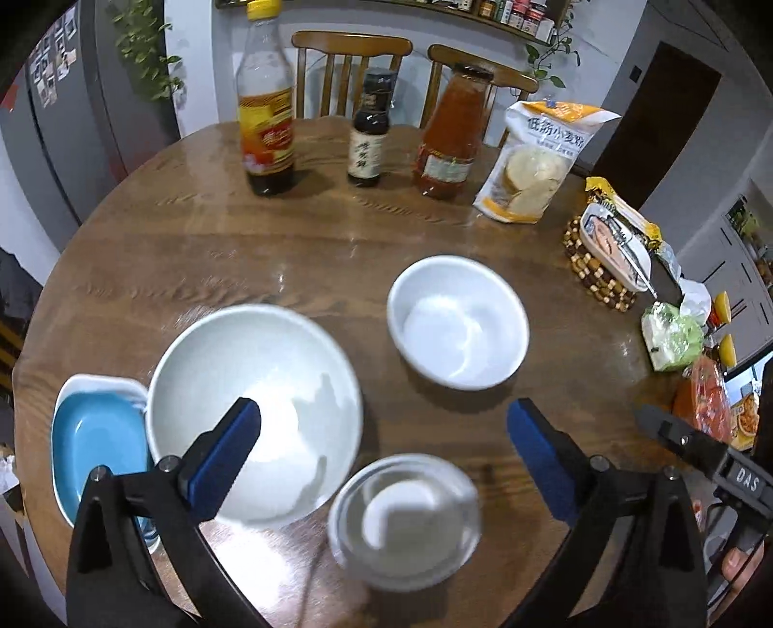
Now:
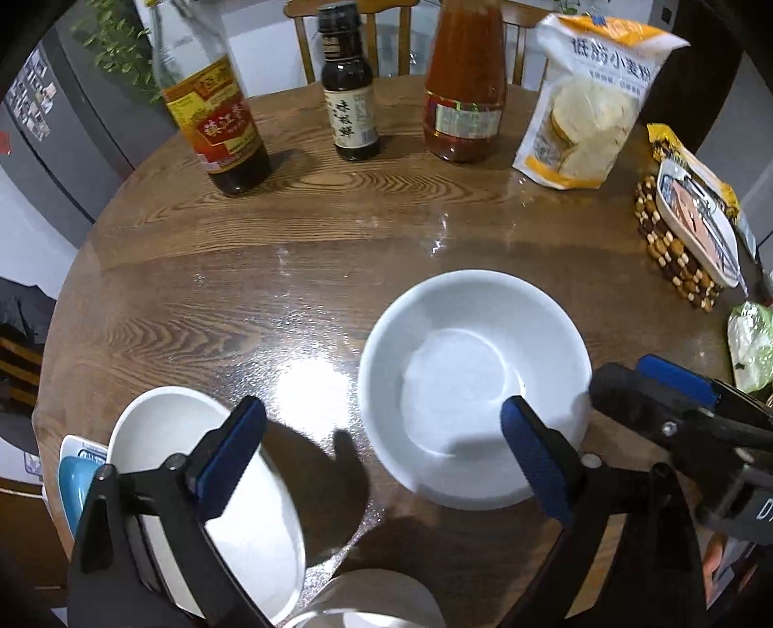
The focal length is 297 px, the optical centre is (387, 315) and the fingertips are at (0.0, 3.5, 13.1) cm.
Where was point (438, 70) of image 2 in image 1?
[434, 130]
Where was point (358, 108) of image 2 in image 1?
[375, 149]
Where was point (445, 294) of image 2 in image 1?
[435, 271]
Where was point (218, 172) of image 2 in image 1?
[258, 174]
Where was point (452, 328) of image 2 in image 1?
[435, 297]
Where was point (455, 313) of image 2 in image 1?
[441, 285]
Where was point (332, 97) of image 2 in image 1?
[358, 137]
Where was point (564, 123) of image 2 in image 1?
[513, 176]
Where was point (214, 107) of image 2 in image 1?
[276, 122]
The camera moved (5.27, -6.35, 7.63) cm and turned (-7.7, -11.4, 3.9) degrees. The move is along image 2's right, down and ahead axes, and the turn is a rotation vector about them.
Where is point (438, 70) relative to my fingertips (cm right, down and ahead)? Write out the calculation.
Match in image 1: (434, 130)
Lens distortion: too large to triangulate
Depth ~ 17.2 cm
Right of the camera ~ 4.0 cm
Down from the camera ~ -19.4 cm
Offset = (right, down, depth) - fingertips = (4.0, -19.4, 17.2) - (0.0, 3.5, 13.1) = (4.0, -22.9, 4.1) cm
Between the fingers? no
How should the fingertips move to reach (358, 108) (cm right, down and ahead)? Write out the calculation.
Match in image 1: (375, 149)
Lens distortion: large, but it has little effect on this depth
With the camera's turn undone = (375, 149) rotated by (7.7, 11.4, -3.9) degrees = (422, 89)
Shift in x = 422 - 358 = 64 px
Pixels from centre = 422 - 387 = 35 px
Depth = (focal length * move right - pixels from centre * move ahead) / shift = (297 * 5.27 - 35 * 7.63) / 64 = (1565.19 - 267.05) / 64 = 1298.14 / 64 = 20.3 cm
Right of the camera ~ -2.4 cm
Down from the camera ~ -17.3 cm
Offset = (right, down, depth) - fingertips = (-2.4, -17.3, 20.3) - (0.0, 3.5, 13.1) = (-2.4, -20.8, 7.2) cm
Between the fingers? no
